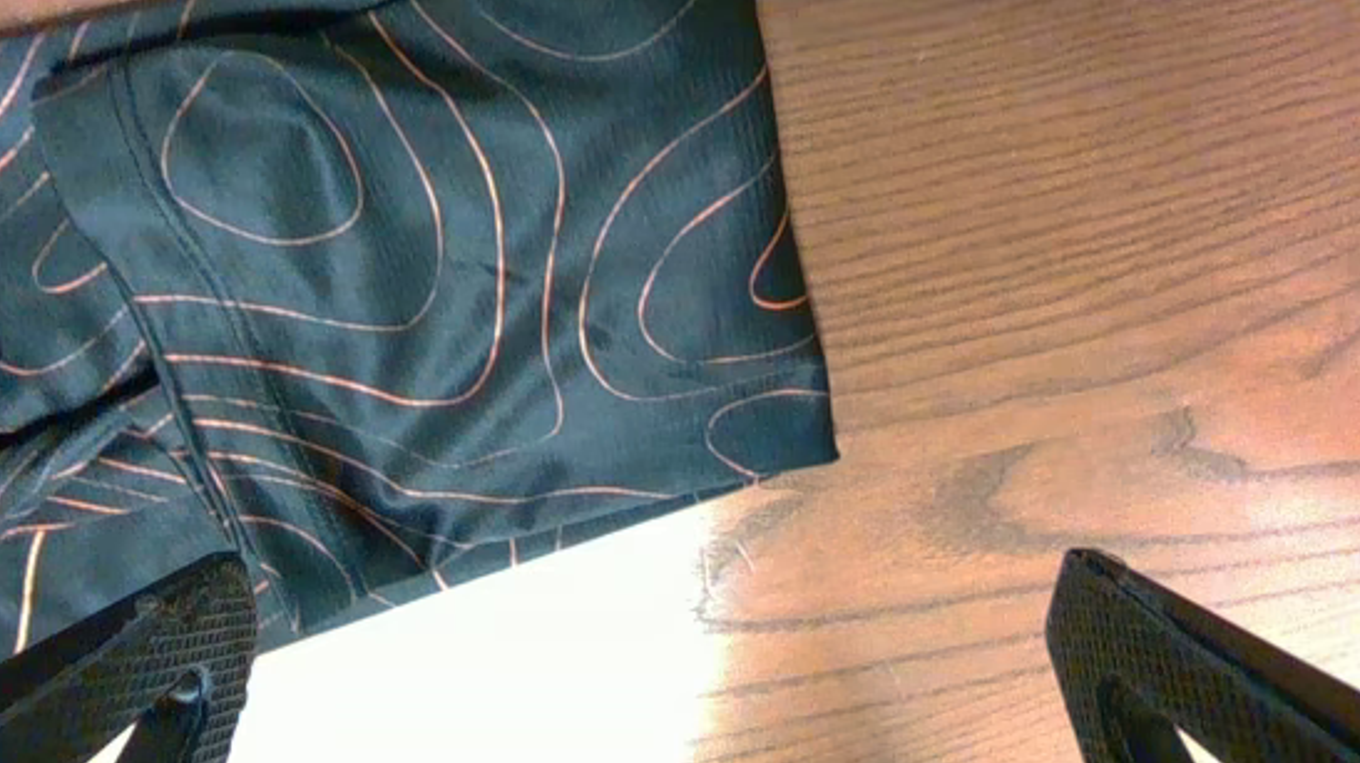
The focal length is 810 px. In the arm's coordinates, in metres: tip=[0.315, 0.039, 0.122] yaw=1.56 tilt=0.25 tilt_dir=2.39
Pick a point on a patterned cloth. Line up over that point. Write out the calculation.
Patterned cloth: at (324, 237)
Where the gripper would land: (570, 349)
Error right in the picture ~ -0.056 m
Error up in the picture ~ 0.030 m
Picture right, in the arm's axes = (cos(yaw), sin(yaw)) = (cos(1.56), sin(1.56)) = (0.011, 1.000)
Picture up, in the arm's axes = (-sin(yaw), cos(yaw)) = (-1.000, 0.011)
Move = error right * picture right + error up * picture up = -0.056 * (0.011, 1.000) + 0.030 * (-1.000, 0.011) = (-0.031, -0.056) m
New position = tip + move = (0.315, 0.039) + (-0.031, -0.056) = (0.284, -0.017) m
Length of the move = sqrt((-0.031)**2 + (-0.056)**2) = 0.064 m
Lined up before the move (within 0.02 m)? 0.064 >= 0.02, so no
